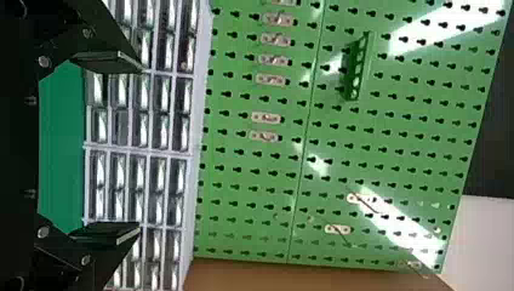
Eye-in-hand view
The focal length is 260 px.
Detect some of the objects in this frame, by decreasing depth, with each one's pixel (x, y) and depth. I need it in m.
1. metal pegboard hook: [415, 266]; 0.899 m
2. green pegboard: [340, 132]; 0.800 m
3. white drawer organizer: [142, 146]; 0.603 m

